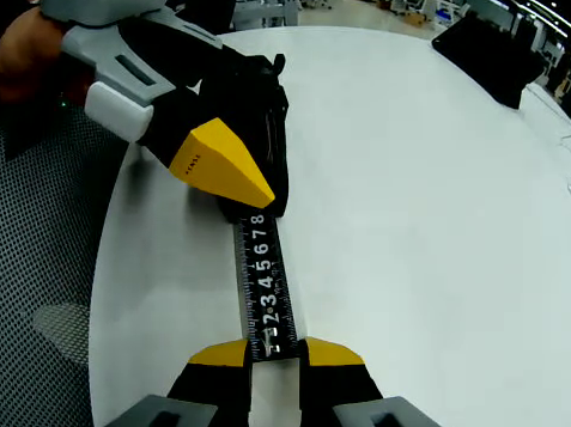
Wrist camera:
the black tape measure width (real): 2.4 centimetres.
